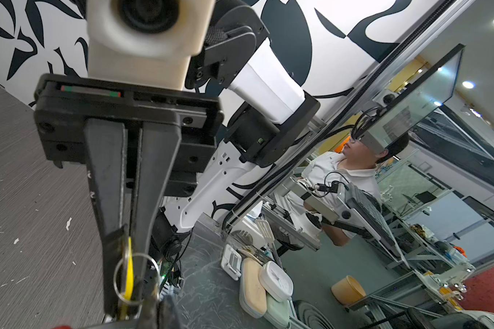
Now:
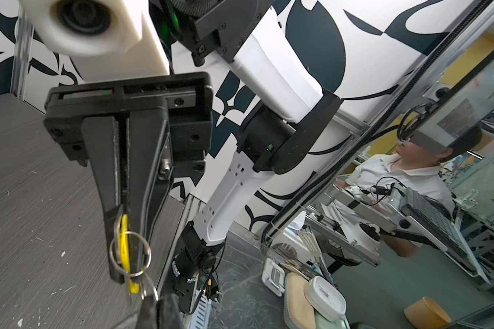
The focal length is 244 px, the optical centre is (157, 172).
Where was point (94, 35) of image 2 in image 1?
moved
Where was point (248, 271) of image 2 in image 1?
[209, 257]
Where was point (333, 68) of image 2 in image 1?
[300, 63]
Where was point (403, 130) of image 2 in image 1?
[357, 130]
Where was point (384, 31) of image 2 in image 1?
[347, 35]
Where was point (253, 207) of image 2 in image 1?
[216, 195]
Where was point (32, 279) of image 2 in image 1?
out of view
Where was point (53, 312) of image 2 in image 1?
[3, 306]
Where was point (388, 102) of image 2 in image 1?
[343, 103]
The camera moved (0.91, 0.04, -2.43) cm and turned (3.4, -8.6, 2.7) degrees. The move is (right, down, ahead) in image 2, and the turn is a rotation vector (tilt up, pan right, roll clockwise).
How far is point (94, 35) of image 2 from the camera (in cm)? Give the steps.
In image 1: it moved, so can't triangulate
Depth ≈ 8.5 cm
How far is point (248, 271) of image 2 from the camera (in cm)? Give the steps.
In image 1: (209, 257)
Lens distortion: small, but non-square pixels can throw off triangulation
Depth ≈ 71.0 cm
